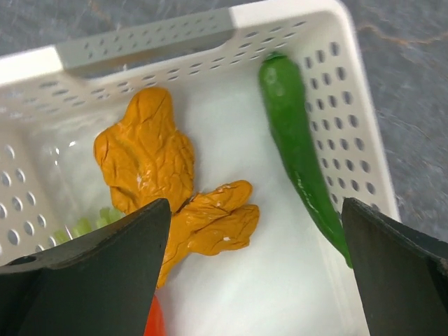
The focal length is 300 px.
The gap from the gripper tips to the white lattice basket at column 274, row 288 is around 13.4 cm.
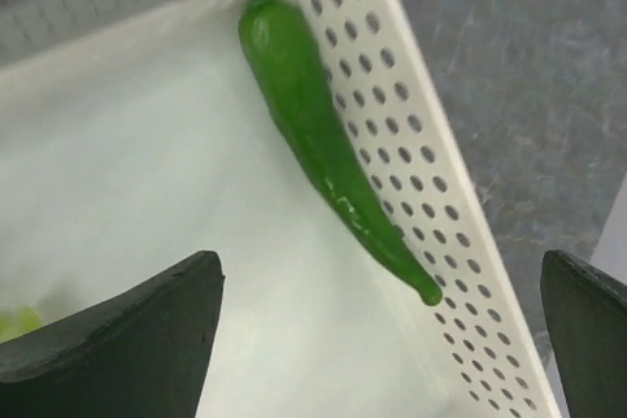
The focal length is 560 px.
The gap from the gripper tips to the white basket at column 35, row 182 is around 15.5 cm.
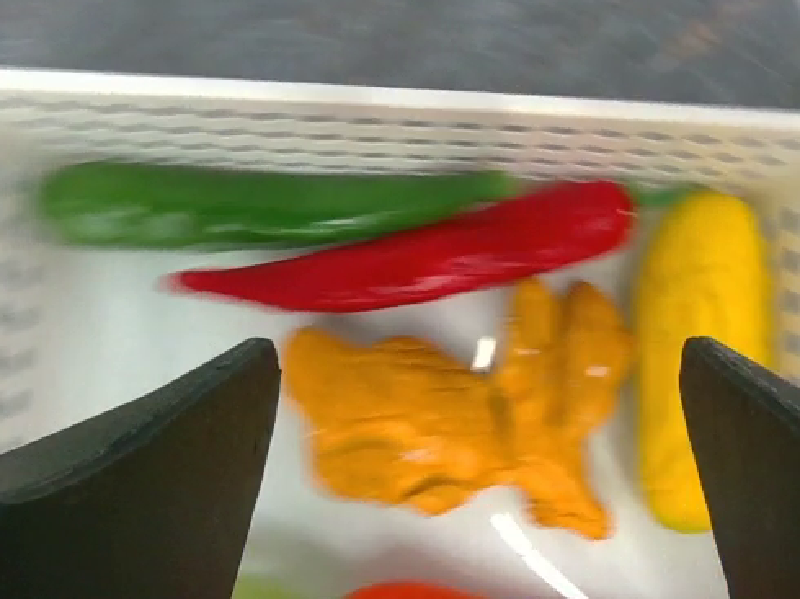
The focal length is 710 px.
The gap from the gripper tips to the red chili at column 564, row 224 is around 11.0 cm.
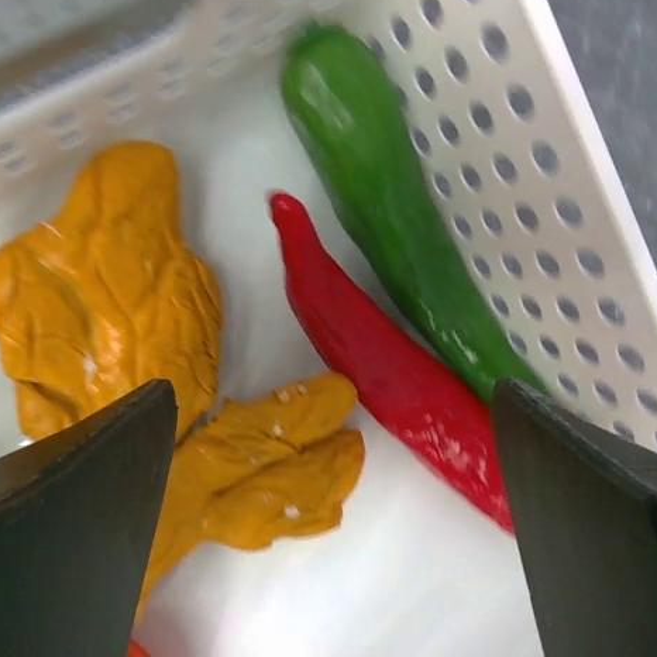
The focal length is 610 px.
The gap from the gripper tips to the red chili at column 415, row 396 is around 5.1 cm.
